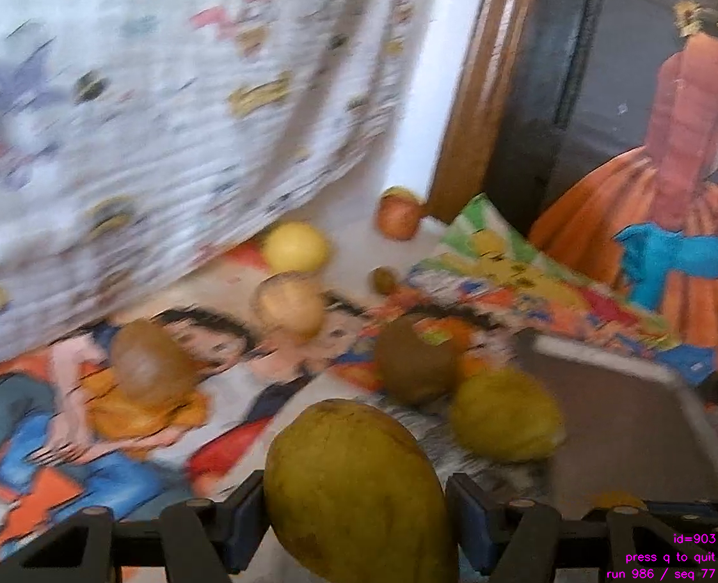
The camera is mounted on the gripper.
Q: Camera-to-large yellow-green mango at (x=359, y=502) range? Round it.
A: ~11 cm
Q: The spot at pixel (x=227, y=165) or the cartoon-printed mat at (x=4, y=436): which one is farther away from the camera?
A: The spot at pixel (x=227, y=165)
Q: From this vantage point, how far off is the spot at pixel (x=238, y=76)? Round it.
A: ~28 cm
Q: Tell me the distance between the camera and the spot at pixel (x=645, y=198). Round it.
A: ~78 cm
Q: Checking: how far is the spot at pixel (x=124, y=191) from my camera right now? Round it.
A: ~23 cm
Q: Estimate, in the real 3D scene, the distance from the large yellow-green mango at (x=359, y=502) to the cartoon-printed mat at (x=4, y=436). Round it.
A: ~19 cm
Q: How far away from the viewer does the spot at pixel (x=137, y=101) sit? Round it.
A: ~22 cm
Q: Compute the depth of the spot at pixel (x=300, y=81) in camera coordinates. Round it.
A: ~35 cm
